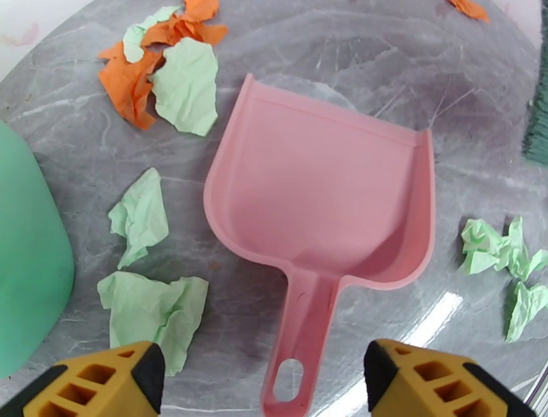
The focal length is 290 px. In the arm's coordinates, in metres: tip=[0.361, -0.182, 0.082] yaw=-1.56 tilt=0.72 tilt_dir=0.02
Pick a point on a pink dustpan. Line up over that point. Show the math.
Pink dustpan: pixel (322, 199)
Where the gripper would land: (270, 326)
Gap right in the image ≈ 0.034 m
Gap up in the image ≈ 0.079 m
Image right, in the arm's axes = (cos(yaw), sin(yaw)) = (cos(-1.56), sin(-1.56)) = (0.011, -1.000)
Image up, in the arm's axes = (-sin(yaw), cos(yaw)) = (1.000, 0.011)
Move = gap right × image right + gap up × image up = 0.034 × (0.011, -1.000) + 0.079 × (1.000, 0.011) = (0.079, -0.033) m
Target = tip + move = (0.361, -0.182) + (0.079, -0.033) = (0.440, -0.215) m
Distance to move = √(0.079² + (-0.033)²) = 0.086 m
Lined up before the move (within 0.02 m)? 0.086 ≥ 0.02, so no
